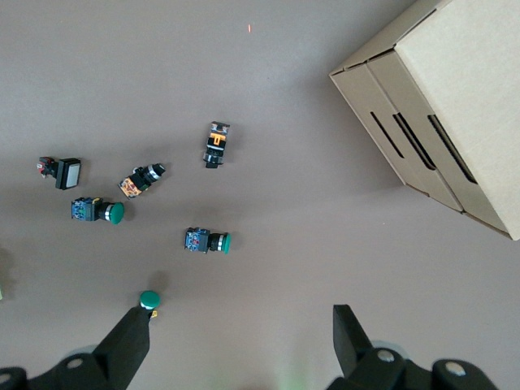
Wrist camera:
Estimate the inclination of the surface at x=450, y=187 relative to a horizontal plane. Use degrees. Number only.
86
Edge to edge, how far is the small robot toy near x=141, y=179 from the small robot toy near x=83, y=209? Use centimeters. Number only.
1.7
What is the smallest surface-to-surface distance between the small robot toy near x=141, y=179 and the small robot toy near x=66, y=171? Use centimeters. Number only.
7.5
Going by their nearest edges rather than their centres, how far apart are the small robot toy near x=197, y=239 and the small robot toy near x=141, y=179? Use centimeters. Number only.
10.0
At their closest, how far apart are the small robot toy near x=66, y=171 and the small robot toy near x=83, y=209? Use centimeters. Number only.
2.1
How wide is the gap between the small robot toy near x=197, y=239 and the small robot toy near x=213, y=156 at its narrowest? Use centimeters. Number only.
11.4
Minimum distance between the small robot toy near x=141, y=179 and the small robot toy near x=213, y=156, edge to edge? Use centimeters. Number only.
7.1
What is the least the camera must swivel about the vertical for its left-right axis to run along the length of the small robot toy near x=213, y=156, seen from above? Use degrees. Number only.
77
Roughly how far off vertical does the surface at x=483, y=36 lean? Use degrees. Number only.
89
